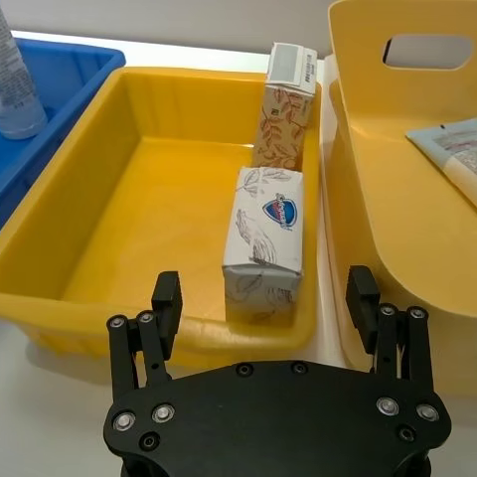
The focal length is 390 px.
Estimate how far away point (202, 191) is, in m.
0.334
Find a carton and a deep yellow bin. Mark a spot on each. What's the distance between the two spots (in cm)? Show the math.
Carton: at (290, 83), depth ≈ 26.0 cm
Deep yellow bin: at (129, 204), depth ≈ 32.4 cm
Offset across the image ≈ 14.7 cm
Depth offset = 32.4 - 26.0 = 6.4 cm
Distance = √(offset across the image² + depth offset²) = √(14.7² + 6.4²) = 16.0 cm
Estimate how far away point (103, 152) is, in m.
0.307
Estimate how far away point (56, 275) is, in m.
0.259
